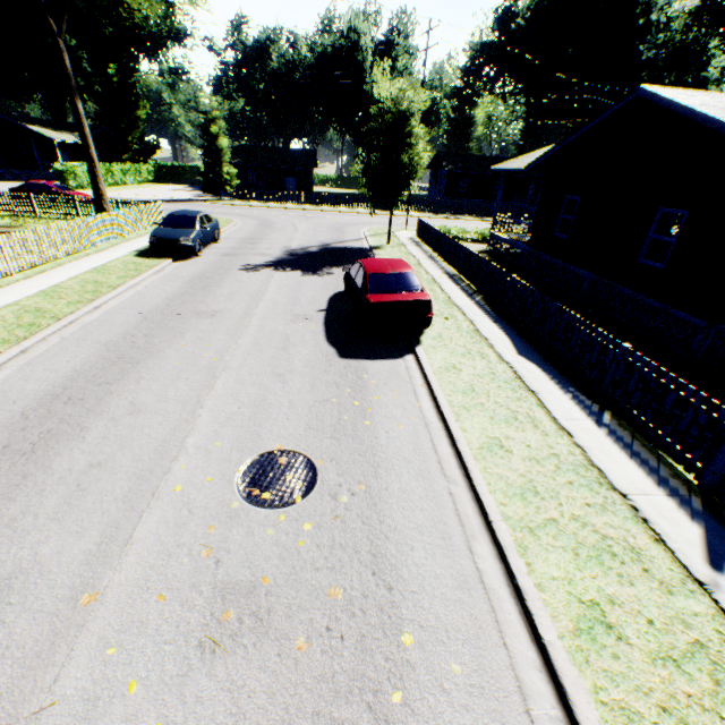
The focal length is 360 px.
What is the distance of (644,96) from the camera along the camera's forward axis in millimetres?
10859

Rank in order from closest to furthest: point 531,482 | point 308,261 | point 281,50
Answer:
1. point 531,482
2. point 308,261
3. point 281,50

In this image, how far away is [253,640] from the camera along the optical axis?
343cm

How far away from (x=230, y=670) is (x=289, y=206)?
38053 millimetres

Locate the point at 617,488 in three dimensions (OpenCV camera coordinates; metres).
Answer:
(3.76, 1.86, 5.34)

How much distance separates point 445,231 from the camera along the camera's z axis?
24.3m

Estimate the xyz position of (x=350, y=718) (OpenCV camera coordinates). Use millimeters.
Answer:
(-98, 2943, 2994)

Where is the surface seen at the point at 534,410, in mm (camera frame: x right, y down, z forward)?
(3310, 929, 6992)

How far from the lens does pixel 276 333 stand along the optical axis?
31.4 ft

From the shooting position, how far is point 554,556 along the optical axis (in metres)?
4.29

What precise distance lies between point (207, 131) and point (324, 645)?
42.0 metres

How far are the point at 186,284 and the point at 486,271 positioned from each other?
10.8 m

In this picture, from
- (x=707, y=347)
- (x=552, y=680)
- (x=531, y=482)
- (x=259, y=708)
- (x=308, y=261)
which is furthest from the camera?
(x=308, y=261)

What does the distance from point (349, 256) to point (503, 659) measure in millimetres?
17166

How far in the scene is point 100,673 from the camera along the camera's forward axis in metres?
3.14

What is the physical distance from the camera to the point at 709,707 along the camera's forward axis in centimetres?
313

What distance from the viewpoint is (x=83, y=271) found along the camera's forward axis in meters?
12.9

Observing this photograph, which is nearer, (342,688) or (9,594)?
(342,688)

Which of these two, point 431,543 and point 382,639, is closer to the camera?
point 382,639

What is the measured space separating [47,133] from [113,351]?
5313 cm

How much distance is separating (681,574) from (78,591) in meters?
6.61

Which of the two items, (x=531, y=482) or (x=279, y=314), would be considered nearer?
(x=531, y=482)

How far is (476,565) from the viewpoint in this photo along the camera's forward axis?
4254 mm
